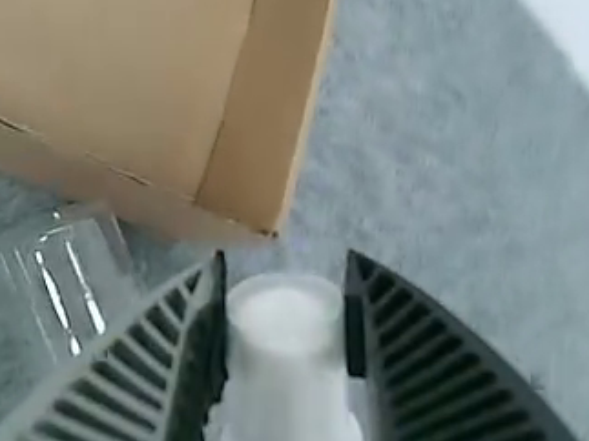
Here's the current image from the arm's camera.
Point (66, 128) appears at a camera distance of 312 millimeters.
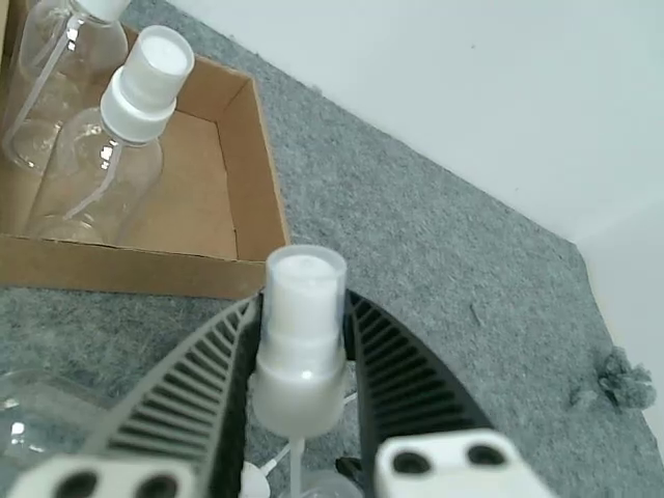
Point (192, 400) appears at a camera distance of 90 millimeters.
